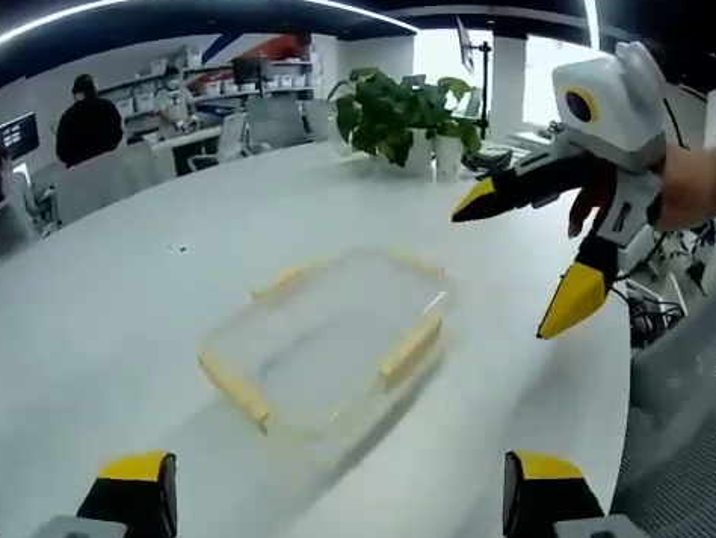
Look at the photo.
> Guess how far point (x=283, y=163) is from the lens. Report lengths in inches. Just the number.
37.0
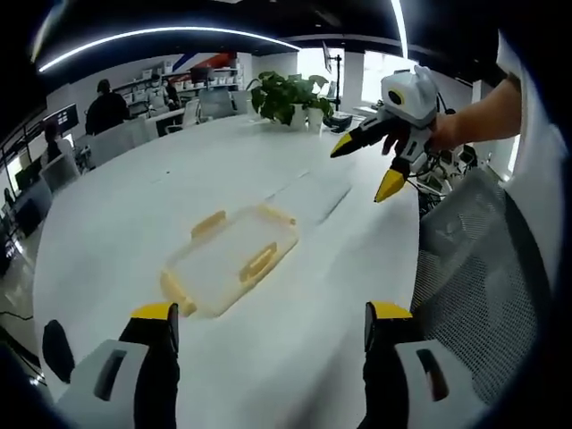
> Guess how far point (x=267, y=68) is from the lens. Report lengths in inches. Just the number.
191.8
